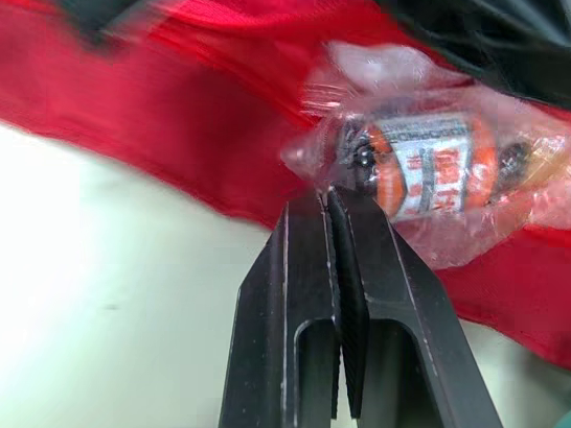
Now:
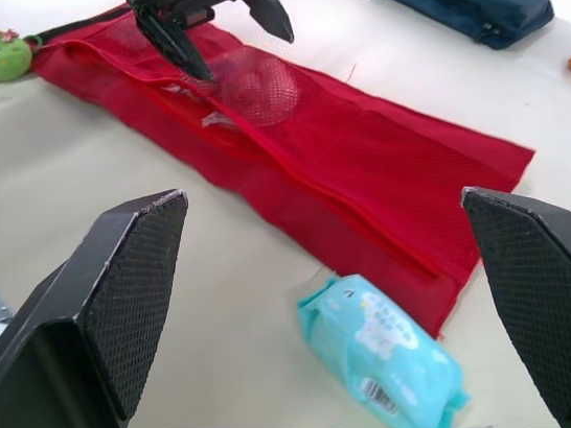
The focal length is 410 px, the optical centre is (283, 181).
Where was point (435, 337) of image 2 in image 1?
out of view
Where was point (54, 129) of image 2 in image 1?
out of view
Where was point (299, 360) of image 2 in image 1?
out of view
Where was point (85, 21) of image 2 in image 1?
out of view
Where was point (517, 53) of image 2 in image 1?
out of view
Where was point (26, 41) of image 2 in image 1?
out of view
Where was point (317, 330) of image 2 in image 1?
out of view
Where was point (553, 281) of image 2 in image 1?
on the gripper
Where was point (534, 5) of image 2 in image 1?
out of view
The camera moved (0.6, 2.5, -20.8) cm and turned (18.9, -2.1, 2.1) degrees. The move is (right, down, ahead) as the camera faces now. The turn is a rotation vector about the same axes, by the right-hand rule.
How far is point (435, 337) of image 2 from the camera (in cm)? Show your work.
Same point in image 1: out of view, so can't triangulate
Depth ≈ 23.5 cm
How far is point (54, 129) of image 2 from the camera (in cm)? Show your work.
Same point in image 1: out of view, so can't triangulate
Depth ≈ 34.4 cm
